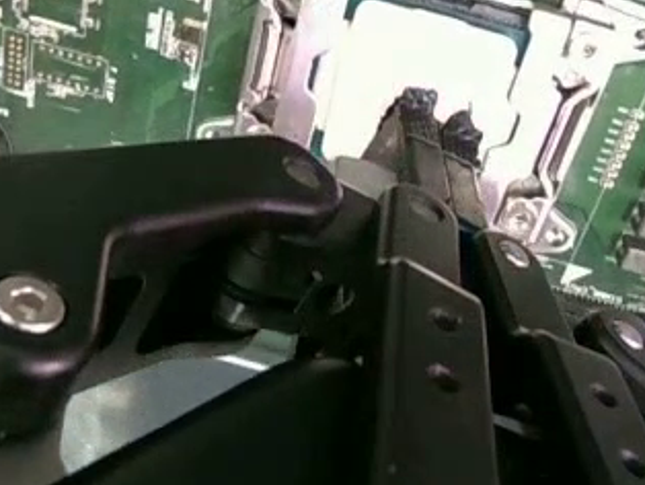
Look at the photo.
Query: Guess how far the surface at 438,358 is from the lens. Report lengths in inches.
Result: I'd say 3.3 inches.
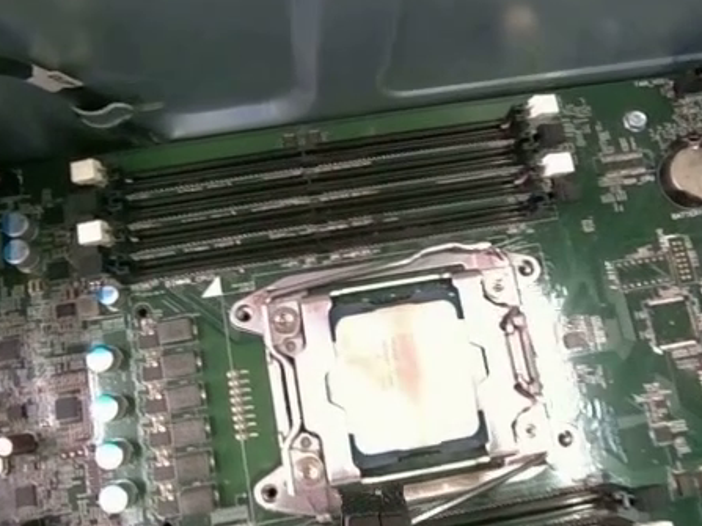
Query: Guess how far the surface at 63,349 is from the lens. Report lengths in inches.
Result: I'd say 7.6 inches.
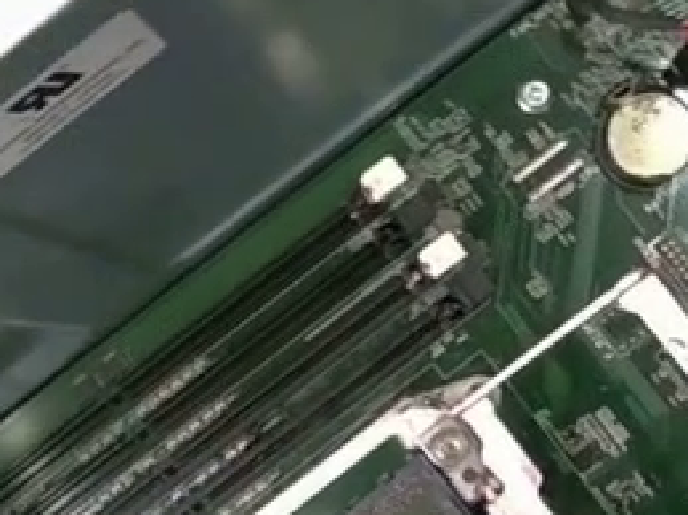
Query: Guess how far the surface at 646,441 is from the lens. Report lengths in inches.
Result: I'd say 9.1 inches.
